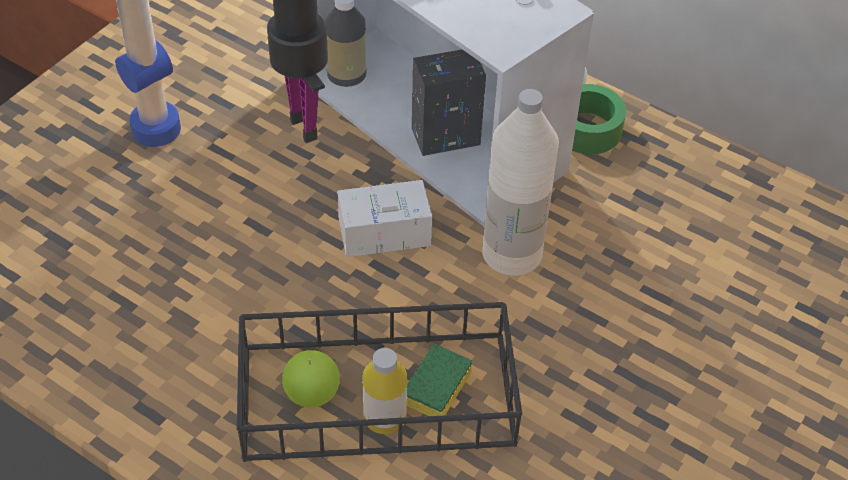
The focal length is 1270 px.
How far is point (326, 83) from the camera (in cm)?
207.6
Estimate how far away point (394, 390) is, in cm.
159.2
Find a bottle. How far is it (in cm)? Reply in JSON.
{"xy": [346, 44], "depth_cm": 200.3}
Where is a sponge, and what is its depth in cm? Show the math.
Location: (437, 381)
Edge pixels: (419, 410), (454, 352)
Apparent span = sqrt((454 - 419)**2 + (410 - 352)**2) = 68 px
Actual span ~ 9.5 cm
Depth = focal length * actual span / apparent span = 1270 * 9.5 / 68 = 177.4 cm
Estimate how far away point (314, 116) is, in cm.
154.9
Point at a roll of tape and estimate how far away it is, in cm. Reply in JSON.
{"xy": [605, 109], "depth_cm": 203.4}
